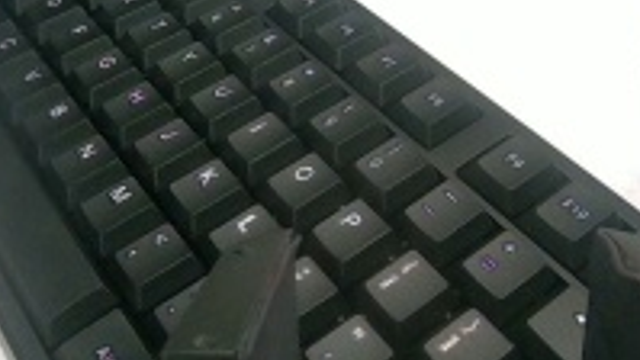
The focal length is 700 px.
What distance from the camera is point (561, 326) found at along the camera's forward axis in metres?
0.133

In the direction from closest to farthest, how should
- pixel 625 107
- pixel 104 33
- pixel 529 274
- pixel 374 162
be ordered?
1. pixel 529 274
2. pixel 374 162
3. pixel 625 107
4. pixel 104 33

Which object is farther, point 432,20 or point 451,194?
point 432,20

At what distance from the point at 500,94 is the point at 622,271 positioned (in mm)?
134

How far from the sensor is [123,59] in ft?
0.673

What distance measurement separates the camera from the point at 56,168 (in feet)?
0.591

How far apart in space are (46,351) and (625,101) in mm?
170

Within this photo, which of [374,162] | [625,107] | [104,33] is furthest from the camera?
[104,33]

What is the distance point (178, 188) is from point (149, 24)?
67 millimetres

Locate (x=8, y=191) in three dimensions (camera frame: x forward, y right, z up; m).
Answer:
(0.180, -0.076, -0.003)

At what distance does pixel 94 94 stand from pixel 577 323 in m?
0.139

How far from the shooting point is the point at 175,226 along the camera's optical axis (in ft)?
0.559

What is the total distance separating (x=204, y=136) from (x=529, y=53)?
0.107m

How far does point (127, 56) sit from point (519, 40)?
0.122 meters

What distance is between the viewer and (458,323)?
0.136 metres

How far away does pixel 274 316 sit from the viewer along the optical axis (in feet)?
0.276

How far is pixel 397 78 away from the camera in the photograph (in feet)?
0.609

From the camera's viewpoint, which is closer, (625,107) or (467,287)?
(467,287)

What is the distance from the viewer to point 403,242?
15.7cm

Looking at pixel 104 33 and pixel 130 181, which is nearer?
pixel 130 181

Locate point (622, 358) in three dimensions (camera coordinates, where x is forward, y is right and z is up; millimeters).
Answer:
(84, 38, -22)

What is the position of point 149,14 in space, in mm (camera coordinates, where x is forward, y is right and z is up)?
(219, -50, 49)

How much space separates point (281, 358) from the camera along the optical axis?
87mm
